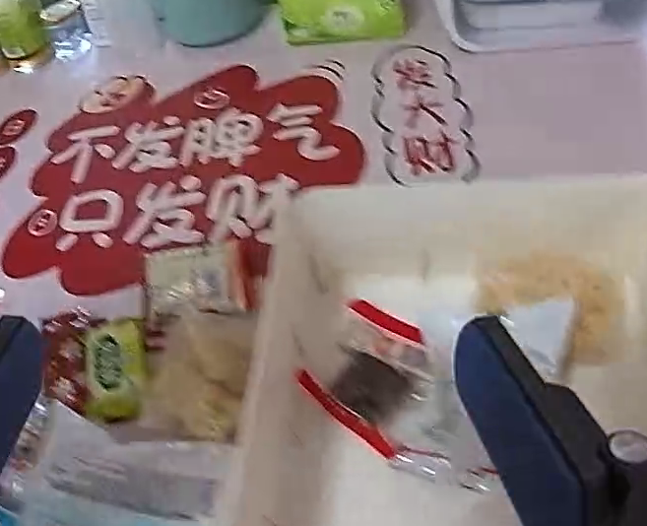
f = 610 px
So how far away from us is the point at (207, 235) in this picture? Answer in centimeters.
46.5 centimeters
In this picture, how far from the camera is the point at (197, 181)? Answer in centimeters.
50.5 centimeters
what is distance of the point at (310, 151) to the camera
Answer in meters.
0.512 meters
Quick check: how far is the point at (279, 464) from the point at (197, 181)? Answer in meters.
0.276 meters
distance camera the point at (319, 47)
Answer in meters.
0.613 meters
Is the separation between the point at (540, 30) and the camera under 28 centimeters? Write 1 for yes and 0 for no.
0
